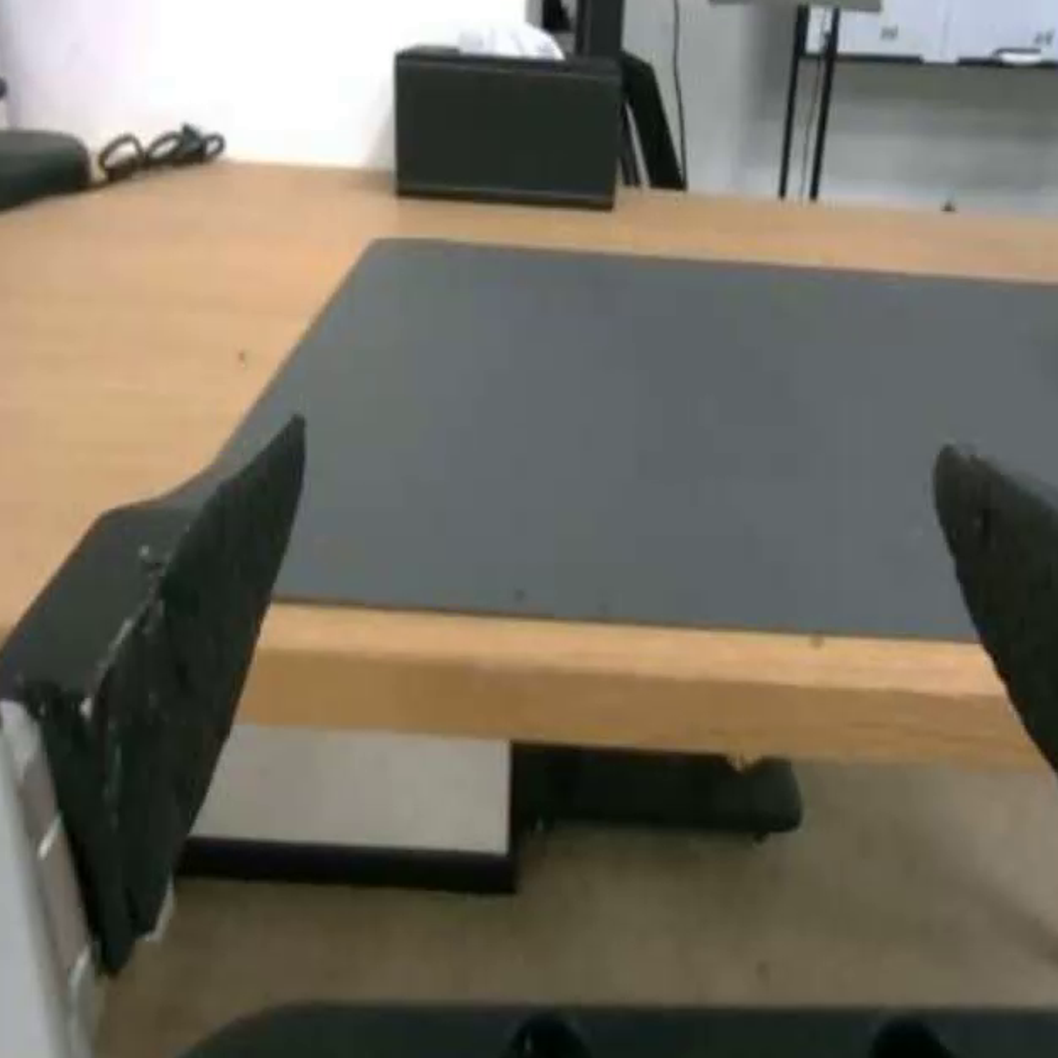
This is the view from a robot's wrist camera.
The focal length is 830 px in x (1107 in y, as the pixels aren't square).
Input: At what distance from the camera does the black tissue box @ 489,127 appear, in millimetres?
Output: About 735 mm from the camera.
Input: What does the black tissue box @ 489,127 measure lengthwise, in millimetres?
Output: 199 mm.
